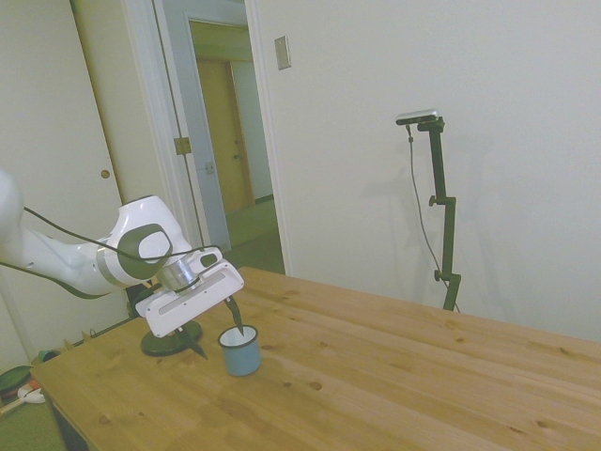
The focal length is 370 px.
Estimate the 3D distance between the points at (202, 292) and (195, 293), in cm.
1.3
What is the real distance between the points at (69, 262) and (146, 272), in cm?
13.5
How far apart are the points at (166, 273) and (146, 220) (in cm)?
10.8
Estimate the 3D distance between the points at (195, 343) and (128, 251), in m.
0.266
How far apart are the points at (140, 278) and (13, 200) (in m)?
0.209
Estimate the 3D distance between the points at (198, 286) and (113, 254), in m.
0.194
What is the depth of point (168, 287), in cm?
69.7
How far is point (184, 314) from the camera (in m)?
0.726
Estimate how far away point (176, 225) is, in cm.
69.6
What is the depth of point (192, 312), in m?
0.732
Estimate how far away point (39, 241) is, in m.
0.575
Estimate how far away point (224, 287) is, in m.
0.752
